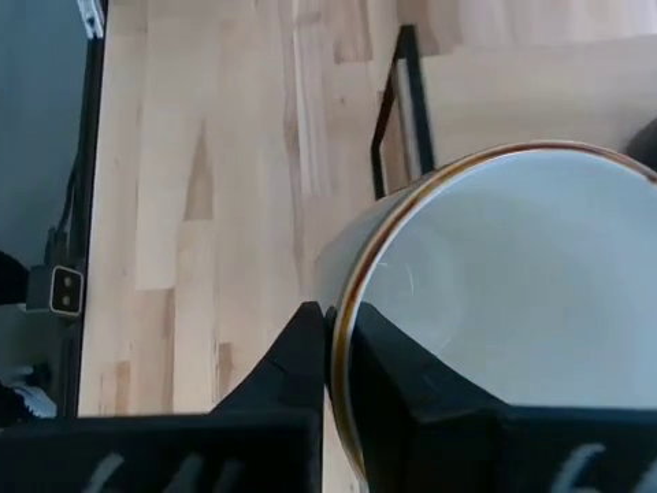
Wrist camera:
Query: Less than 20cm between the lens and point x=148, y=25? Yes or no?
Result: No
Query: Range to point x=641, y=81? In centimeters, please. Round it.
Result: 32cm
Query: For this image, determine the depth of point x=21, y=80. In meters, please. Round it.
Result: 1.42m
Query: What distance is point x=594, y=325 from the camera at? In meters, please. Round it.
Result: 0.14m
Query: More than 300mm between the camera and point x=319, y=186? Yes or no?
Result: Yes
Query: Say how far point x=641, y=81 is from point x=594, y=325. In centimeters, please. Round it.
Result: 27cm
